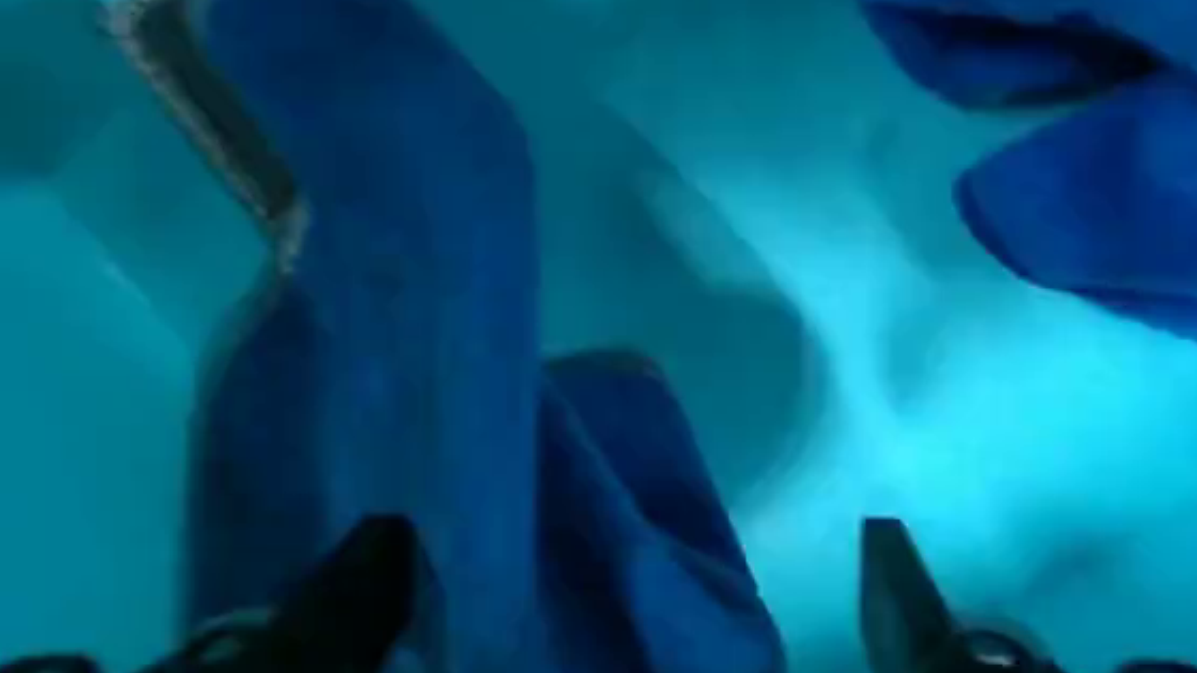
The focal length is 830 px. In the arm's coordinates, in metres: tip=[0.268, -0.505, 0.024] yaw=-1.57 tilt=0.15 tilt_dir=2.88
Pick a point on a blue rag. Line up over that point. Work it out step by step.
Blue rag: pixel (595, 629)
Where the gripper would land: (637, 534)
Error right in the picture: about -0.003 m
Error up in the picture: about 0.006 m, ignoring height (the point only appears below the landing spot because of the viewpoint)
Picture right, in the arm's axes = (cos(yaw), sin(yaw)) = (cos(-1.57), sin(-1.57)) = (0.001, -1.000)
Picture up, in the arm's axes = (-sin(yaw), cos(yaw)) = (1.000, 0.001)
Move = error right * picture right + error up * picture up = -0.003 * (0.001, -1.000) + 0.006 * (1.000, 0.001) = (0.006, 0.003) m
Target = tip + move = (0.268, -0.505) + (0.006, 0.003) = (0.274, -0.502) m
Distance to move = sqrt(0.006^2 + 0.003^2) = 0.007 m
Lined up to begin with (within 0.02 m)? 0.007 < 0.02, so yes
